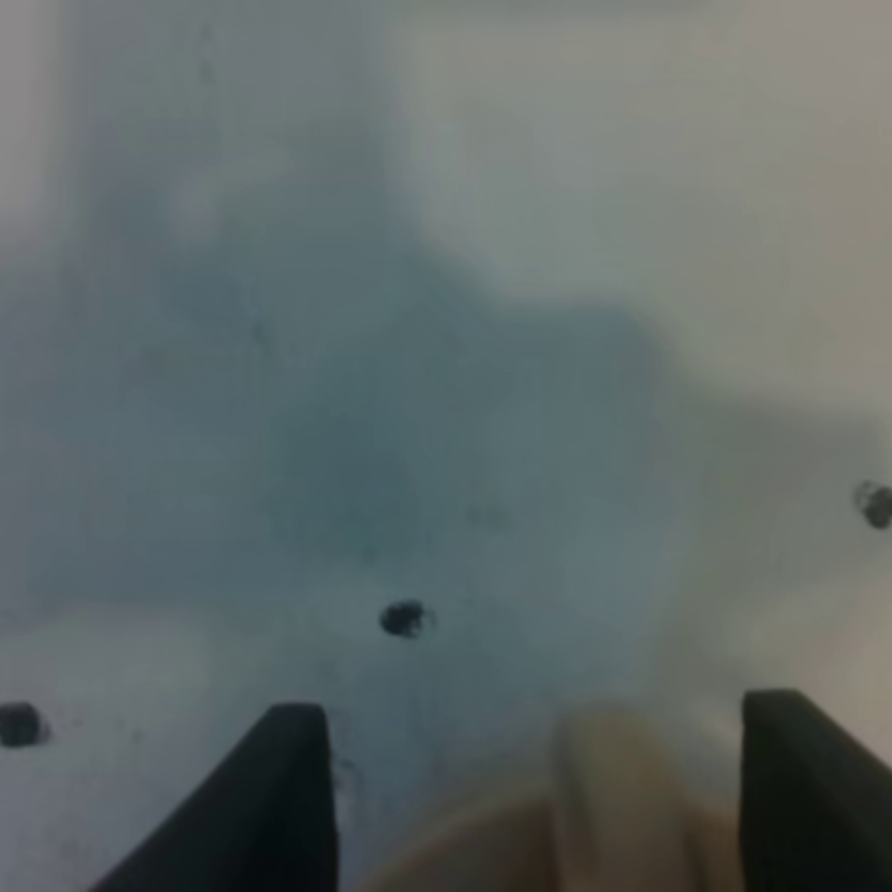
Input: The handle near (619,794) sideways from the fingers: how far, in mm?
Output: Right: 13 millimetres.
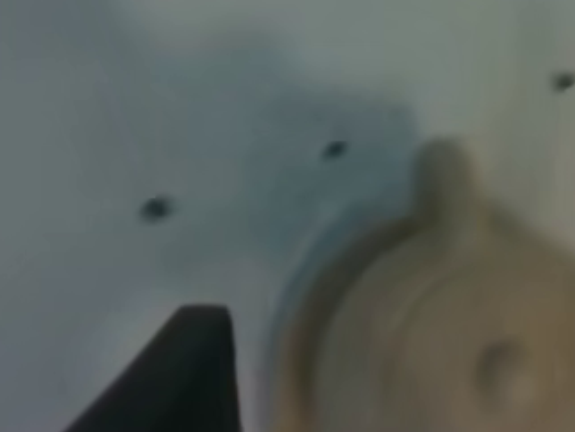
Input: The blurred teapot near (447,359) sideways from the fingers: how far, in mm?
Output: Right: 10 millimetres.
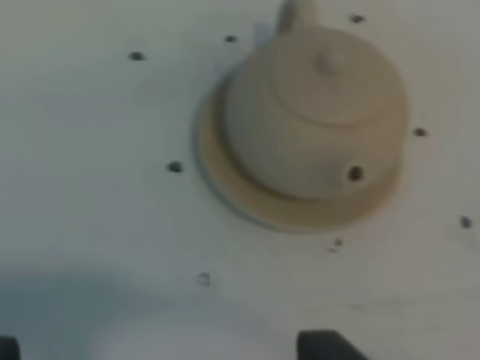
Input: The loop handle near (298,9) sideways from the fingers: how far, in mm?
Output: Right: 82 millimetres.
